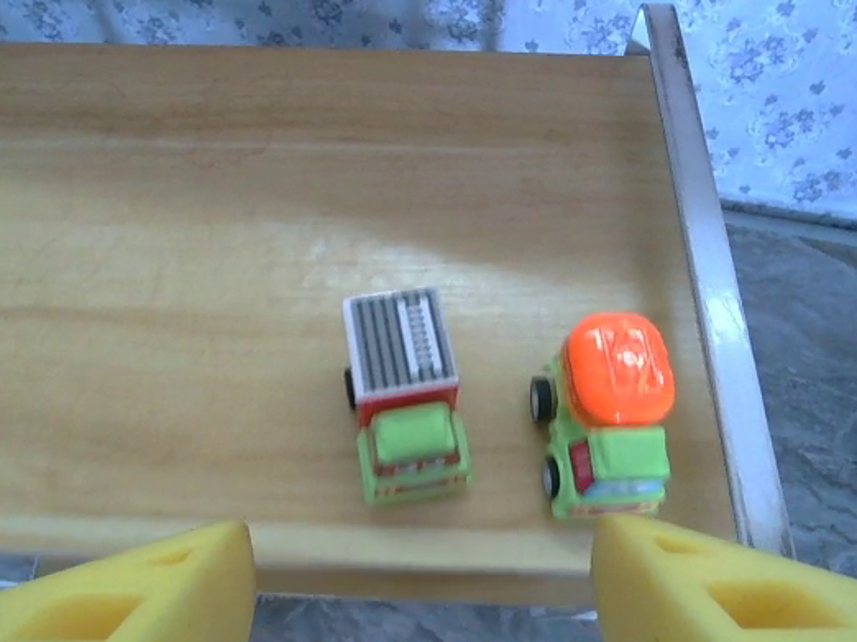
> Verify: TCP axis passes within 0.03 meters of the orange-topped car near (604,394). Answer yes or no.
No
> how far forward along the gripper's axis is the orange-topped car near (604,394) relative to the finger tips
6.6 centimeters
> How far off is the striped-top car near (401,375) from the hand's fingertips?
6.8 centimeters
